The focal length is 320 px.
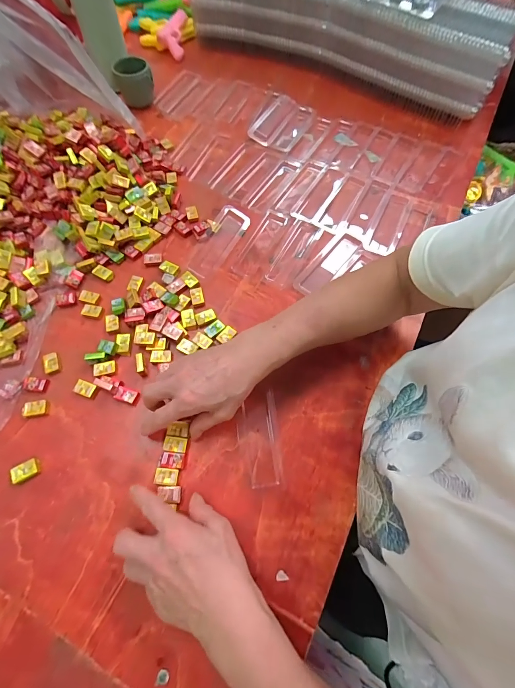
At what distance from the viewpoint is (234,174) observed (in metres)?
0.54

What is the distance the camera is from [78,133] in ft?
1.63

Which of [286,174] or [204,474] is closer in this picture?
[204,474]

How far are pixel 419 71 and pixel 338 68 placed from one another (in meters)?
0.16

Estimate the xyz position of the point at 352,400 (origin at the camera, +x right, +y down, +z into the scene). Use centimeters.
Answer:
(11.7, 6.9, 39.4)

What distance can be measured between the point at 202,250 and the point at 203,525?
361mm

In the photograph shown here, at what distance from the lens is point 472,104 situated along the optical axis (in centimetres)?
56.8

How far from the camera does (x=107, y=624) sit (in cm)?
30.1

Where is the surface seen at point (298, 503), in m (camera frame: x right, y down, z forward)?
(0.045, 0.173, 0.347)

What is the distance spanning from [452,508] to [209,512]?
208 mm

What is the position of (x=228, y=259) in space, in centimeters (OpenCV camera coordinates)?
(-4.3, -12.6, 47.7)

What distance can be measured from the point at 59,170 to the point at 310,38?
55.6 cm

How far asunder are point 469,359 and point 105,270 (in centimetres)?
45.4

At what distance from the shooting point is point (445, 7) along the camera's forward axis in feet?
1.75

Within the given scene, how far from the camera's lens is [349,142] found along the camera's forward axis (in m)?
0.59

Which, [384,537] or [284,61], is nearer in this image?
[384,537]

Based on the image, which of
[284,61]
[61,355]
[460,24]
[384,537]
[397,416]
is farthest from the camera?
[284,61]

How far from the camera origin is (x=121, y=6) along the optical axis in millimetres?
772

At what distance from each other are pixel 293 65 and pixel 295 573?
0.88 meters

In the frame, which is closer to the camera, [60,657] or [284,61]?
[60,657]

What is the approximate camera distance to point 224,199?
523 mm

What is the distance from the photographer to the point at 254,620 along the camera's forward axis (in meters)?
0.24

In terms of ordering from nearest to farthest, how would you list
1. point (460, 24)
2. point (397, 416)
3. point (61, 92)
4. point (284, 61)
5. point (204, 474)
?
point (397, 416)
point (204, 474)
point (460, 24)
point (61, 92)
point (284, 61)
